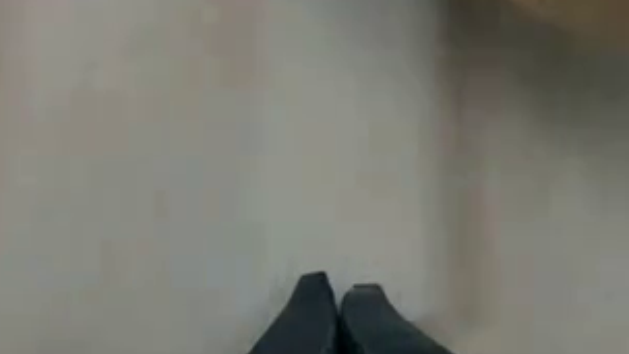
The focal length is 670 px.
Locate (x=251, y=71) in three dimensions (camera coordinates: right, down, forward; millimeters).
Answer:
(-13, -21, 133)

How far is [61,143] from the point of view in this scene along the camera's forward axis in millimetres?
116

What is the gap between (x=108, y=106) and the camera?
0.398 ft

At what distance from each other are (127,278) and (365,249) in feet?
0.14

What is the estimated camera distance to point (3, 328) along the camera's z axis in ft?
0.34

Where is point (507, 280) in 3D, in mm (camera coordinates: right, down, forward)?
(37, 20, 132)

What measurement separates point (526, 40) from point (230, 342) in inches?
3.67

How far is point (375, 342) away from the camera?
8.1 centimetres

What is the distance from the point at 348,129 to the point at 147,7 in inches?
1.81

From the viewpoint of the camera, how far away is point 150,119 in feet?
0.40

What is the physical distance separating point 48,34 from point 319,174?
0.06 m

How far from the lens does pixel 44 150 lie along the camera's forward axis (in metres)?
0.12

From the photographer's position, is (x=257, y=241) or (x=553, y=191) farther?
(x=553, y=191)

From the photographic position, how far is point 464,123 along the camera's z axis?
0.14 meters

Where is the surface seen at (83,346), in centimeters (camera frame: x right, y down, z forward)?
(-3.7, 2.7, 10.5)

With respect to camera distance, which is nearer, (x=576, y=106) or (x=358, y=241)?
(x=358, y=241)

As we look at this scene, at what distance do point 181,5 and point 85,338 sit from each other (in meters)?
0.07

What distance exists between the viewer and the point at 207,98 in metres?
0.13

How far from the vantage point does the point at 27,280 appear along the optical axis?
10.6 cm

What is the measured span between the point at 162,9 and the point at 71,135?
0.03 meters

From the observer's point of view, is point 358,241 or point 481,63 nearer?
point 358,241
